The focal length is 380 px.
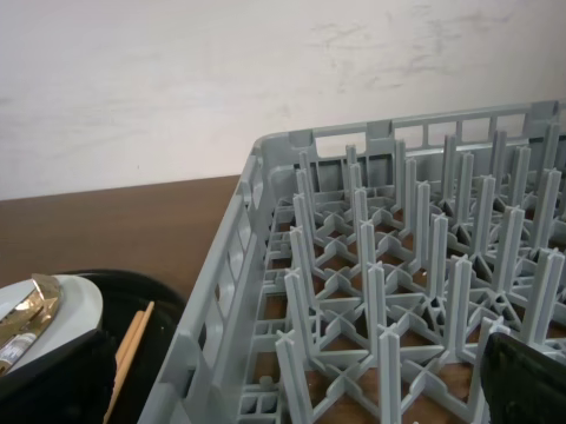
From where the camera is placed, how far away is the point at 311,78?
56.2 centimetres

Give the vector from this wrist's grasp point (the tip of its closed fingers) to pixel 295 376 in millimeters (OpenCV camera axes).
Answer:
(4, 56, 116)

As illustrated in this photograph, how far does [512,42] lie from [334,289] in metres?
0.44

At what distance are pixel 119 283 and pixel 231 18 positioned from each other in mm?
381

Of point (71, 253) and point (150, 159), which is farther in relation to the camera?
point (150, 159)

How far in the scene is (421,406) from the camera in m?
0.24

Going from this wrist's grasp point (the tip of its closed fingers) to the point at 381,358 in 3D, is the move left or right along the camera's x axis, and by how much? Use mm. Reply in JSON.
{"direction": "right", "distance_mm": 48}

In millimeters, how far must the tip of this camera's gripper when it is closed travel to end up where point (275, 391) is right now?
190

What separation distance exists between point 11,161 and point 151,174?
250mm

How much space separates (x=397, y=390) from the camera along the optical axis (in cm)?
20.6

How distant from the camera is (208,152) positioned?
0.63m

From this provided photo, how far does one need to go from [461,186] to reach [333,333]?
0.22 metres

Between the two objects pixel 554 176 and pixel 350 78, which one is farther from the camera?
pixel 350 78

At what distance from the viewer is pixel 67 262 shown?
1.612 ft

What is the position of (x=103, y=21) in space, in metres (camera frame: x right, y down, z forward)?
(-0.256, -0.272, 0.550)

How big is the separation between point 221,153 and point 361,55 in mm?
265

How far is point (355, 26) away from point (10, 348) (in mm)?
537

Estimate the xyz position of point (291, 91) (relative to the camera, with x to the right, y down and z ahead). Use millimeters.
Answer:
(14, -181, 573)

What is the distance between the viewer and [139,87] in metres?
0.59

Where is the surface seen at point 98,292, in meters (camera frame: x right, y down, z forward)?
(-0.181, 0.079, 0.381)

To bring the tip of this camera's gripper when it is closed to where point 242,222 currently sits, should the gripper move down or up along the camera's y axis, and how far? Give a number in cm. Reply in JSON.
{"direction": "up", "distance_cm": 2.6}

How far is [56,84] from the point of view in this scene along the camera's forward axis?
60.1 cm

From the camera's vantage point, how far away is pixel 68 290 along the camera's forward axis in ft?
1.32

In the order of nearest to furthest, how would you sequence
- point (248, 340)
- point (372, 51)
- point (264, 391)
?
point (264, 391), point (248, 340), point (372, 51)

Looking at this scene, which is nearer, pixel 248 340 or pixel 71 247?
pixel 248 340

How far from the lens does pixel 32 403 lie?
2.70 inches

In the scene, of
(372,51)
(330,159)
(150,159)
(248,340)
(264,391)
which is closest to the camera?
(264,391)
